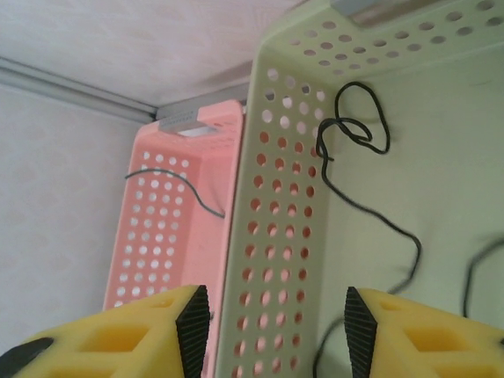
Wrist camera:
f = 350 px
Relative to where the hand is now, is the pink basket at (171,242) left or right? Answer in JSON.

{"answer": "left"}

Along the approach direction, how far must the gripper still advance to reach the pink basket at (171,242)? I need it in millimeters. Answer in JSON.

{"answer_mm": 254}

